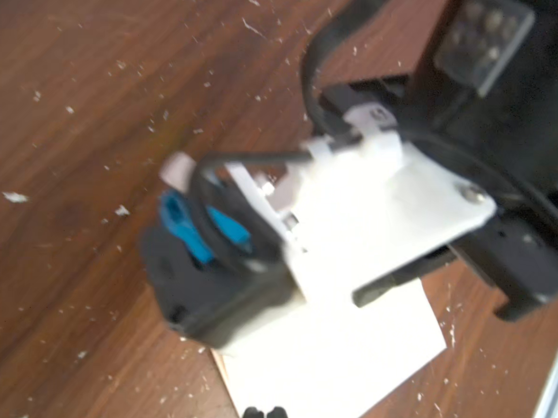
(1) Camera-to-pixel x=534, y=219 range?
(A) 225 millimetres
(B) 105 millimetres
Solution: (B)
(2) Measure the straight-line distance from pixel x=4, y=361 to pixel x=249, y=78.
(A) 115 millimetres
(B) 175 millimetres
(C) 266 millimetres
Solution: (B)
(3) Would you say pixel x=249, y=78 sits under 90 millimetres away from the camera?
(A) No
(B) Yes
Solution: (A)
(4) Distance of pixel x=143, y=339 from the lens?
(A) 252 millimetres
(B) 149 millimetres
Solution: (B)
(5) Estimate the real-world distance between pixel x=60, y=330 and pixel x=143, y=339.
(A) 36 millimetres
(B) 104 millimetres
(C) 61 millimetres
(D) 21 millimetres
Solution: (A)
